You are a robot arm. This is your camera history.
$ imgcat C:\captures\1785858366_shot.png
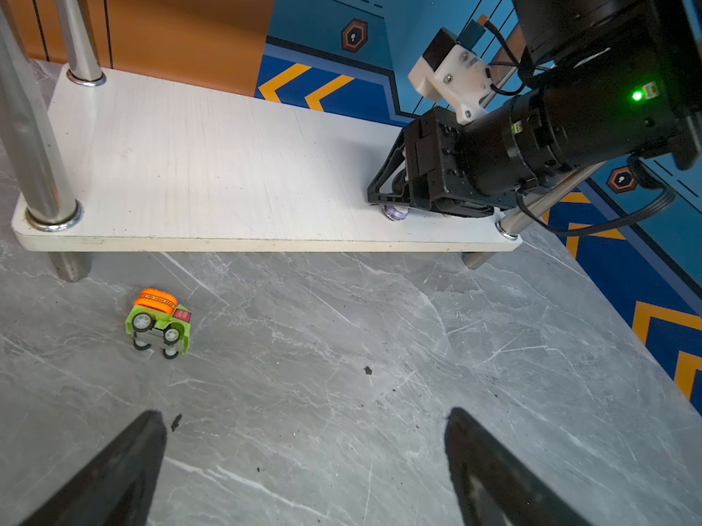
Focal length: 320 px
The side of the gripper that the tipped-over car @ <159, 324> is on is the left.
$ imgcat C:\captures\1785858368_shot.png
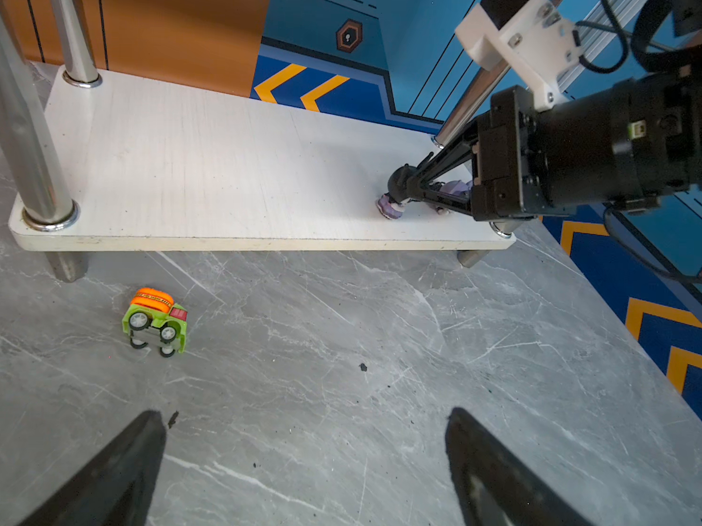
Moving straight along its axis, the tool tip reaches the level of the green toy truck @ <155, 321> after 126 mm.
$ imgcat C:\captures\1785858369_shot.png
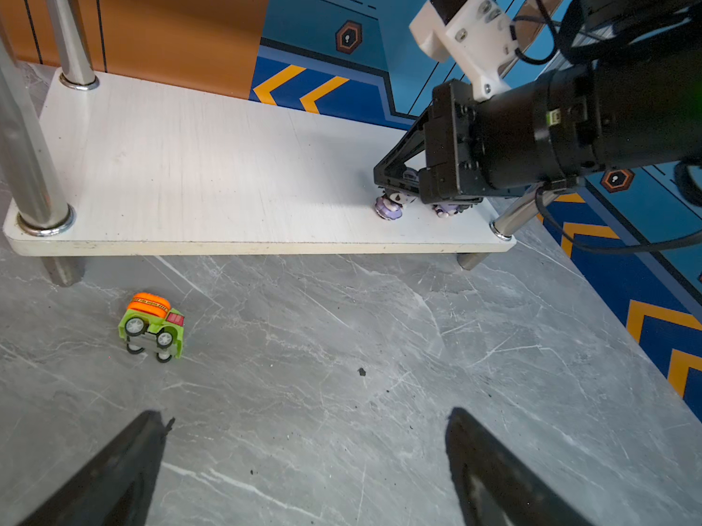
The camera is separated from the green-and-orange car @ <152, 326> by 232 mm.
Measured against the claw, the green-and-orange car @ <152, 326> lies left.
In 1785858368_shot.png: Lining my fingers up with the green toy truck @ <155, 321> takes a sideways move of 107 mm left.
